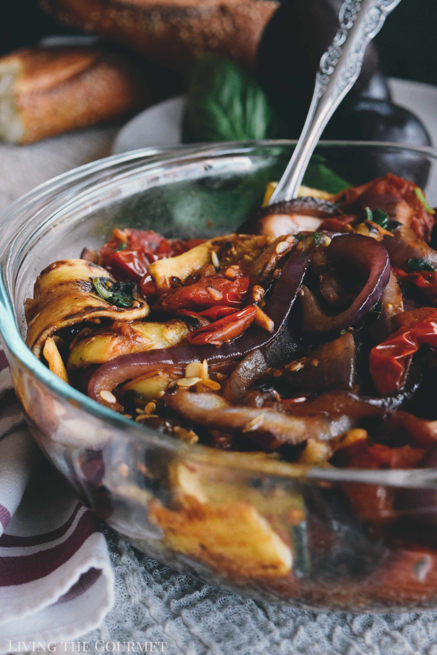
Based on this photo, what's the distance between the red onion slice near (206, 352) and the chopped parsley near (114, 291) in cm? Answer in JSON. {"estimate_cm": 4.9}
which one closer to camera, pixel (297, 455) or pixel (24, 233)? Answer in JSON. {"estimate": "pixel (297, 455)"}
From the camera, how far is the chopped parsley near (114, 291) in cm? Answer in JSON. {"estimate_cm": 31.6}
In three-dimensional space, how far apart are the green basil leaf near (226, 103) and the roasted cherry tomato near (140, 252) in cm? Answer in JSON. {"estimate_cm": 17.3}
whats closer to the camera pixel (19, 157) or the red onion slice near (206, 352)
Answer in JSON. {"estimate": "red onion slice near (206, 352)"}
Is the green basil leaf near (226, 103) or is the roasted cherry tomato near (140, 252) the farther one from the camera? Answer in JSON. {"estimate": "green basil leaf"}
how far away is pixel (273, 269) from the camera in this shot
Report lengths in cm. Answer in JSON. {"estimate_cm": 30.8}
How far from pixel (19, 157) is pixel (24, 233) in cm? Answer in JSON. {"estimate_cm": 24.3}
